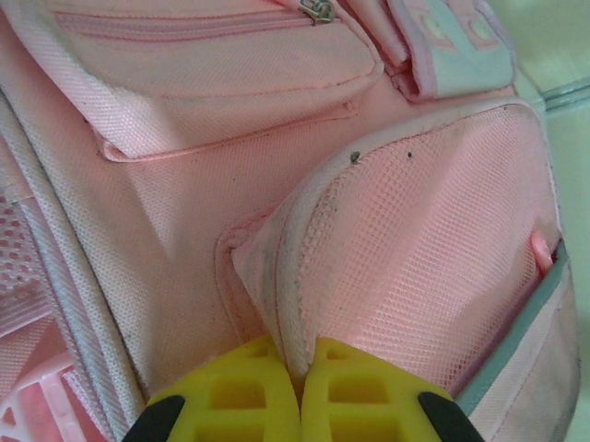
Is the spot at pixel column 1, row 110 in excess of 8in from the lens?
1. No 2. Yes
1

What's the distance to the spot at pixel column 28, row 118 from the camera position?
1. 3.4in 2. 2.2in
1

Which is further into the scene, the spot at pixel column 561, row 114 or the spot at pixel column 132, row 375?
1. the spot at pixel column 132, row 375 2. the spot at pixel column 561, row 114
2

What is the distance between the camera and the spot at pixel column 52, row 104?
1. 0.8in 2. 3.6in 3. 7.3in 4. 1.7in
2

